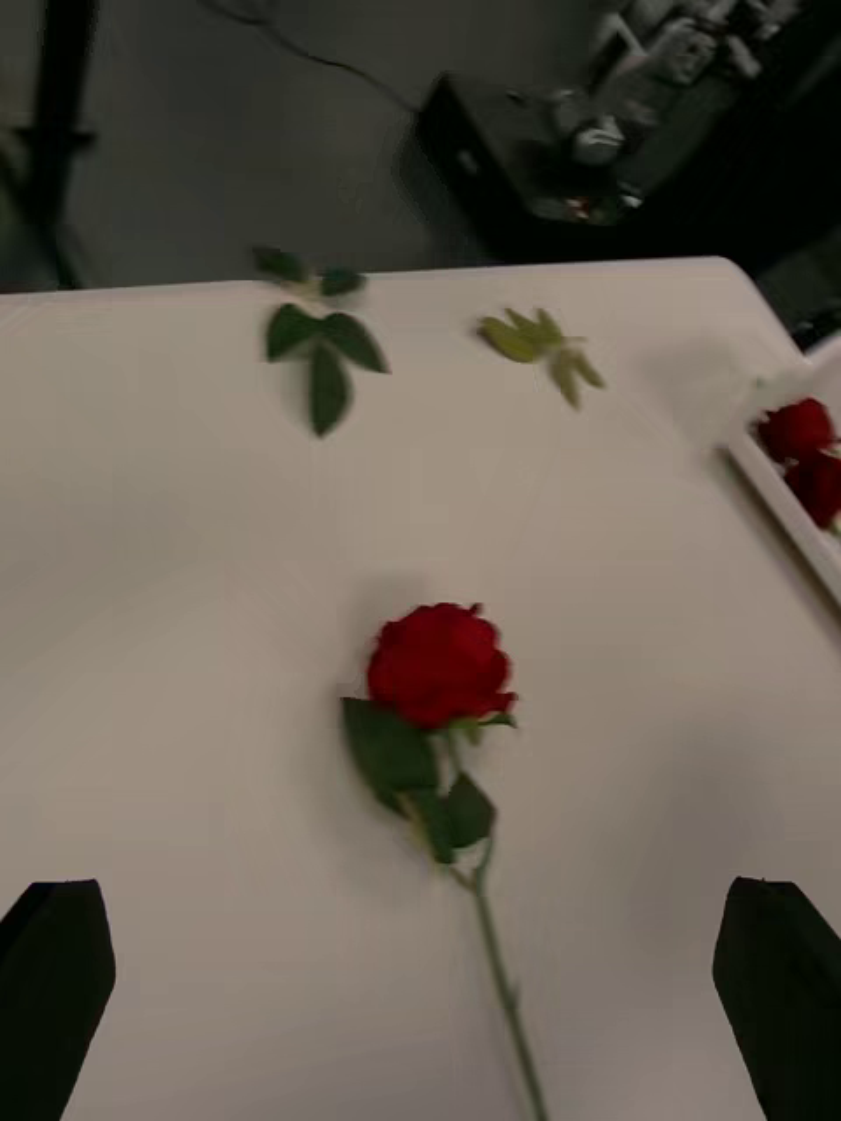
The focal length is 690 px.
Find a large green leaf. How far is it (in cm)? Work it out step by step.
Pixel: (342, 333)
Edge pixels: (328, 315), (385, 372)
Size in the image = √((385 - 328)² + (372 - 315)²) = 81 px
True size ≈ 5.7 cm
Depth = focal length · true size / size in the image = 690 · 5.7 / 81 = 48.6 cm
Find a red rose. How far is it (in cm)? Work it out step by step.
Pixel: (442, 662)
Edge pixels: (368, 681), (500, 650)
Size in the image = √((500 - 368)² + (681 - 650)²) = 136 px
True size ≈ 7.2 cm
Depth = focal length · true size / size in the image = 690 · 7.2 / 136 = 36.5 cm
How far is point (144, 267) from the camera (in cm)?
143.7
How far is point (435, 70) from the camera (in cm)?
256.4
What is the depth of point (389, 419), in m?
0.491
